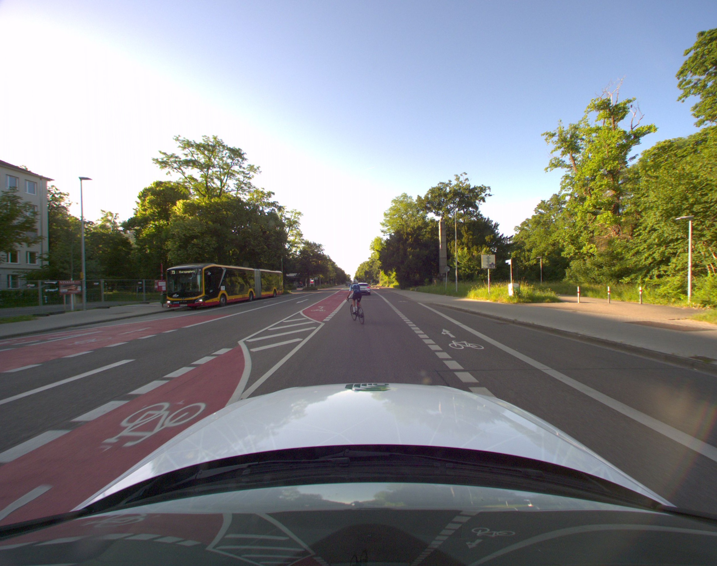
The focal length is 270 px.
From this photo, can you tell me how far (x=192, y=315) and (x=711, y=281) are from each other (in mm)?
28076

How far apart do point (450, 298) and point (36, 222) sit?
84.9ft

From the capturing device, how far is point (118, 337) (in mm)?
8469

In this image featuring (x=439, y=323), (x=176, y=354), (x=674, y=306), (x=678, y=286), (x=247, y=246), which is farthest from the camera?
(x=247, y=246)

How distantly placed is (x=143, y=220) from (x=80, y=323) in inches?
1327

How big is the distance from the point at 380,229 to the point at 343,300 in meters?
40.1

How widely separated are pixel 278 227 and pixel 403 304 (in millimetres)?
27748

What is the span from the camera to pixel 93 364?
17.7 ft

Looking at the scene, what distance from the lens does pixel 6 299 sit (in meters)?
28.1

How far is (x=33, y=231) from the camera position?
14111mm

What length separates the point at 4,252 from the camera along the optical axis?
1262cm

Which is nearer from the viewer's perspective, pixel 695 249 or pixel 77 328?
pixel 77 328

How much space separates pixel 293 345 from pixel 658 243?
2417cm

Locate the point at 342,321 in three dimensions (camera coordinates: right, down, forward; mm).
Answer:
(-843, 1569, 10513)

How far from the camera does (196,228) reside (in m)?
32.1

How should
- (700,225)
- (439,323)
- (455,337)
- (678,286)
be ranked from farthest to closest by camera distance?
(678,286)
(700,225)
(439,323)
(455,337)

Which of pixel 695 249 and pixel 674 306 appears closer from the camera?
pixel 674 306

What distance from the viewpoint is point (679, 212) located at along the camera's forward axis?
15.4 m

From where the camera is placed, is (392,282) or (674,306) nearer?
(674,306)

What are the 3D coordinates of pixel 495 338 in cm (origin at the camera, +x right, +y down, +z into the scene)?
(364, 155, 740)

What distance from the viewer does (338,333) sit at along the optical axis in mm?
8195

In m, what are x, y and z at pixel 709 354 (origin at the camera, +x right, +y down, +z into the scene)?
(6.58, 1.38, 5.10)

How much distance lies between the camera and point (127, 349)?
662 centimetres
